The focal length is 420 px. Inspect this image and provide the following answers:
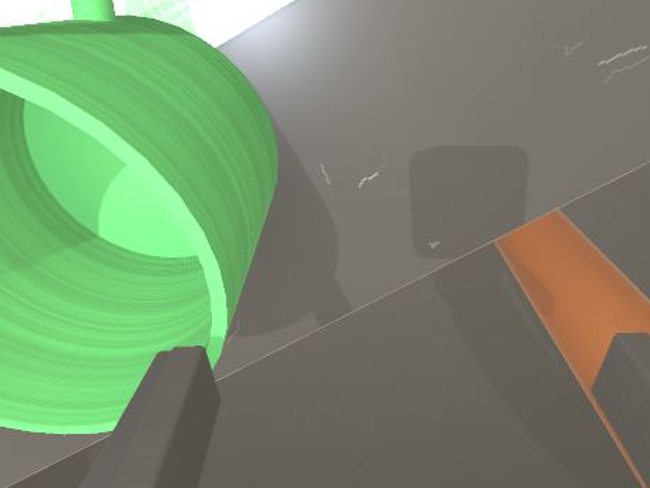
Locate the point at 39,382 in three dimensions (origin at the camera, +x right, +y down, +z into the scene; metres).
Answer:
(-0.076, 0.037, 0.115)

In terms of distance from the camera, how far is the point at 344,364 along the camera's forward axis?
113.2 centimetres

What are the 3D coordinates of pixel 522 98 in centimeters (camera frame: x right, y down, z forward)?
(6.7, -4.9, 13.9)

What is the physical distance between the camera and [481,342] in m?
1.07

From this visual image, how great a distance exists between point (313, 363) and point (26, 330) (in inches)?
41.38

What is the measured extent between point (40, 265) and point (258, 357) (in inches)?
4.00

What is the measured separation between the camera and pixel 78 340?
0.423 ft

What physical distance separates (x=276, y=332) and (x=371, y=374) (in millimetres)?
1013

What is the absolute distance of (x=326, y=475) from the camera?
4.600ft

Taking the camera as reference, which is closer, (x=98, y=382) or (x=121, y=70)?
(x=121, y=70)

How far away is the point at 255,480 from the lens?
4.673 ft

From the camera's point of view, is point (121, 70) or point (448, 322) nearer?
point (121, 70)

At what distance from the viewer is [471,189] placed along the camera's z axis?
0.516 ft

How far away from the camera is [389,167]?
0.504 ft

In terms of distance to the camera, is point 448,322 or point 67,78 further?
point 448,322

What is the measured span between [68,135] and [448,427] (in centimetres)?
133.6

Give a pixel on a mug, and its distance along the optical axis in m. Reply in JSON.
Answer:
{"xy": [91, 221], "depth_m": 0.163}

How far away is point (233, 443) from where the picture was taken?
4.339 ft
